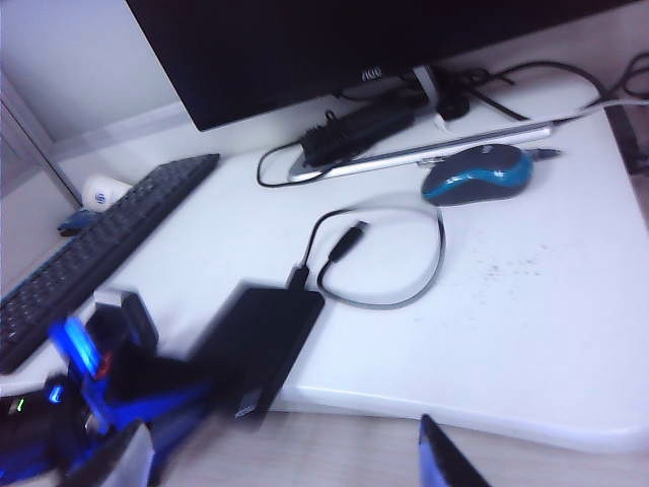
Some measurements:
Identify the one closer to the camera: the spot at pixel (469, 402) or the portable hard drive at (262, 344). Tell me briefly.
The spot at pixel (469, 402) is closer to the camera.
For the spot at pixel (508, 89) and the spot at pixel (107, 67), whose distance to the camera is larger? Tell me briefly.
The spot at pixel (107, 67), I'd say.
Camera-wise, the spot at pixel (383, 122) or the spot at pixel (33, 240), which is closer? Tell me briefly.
Should be the spot at pixel (383, 122).
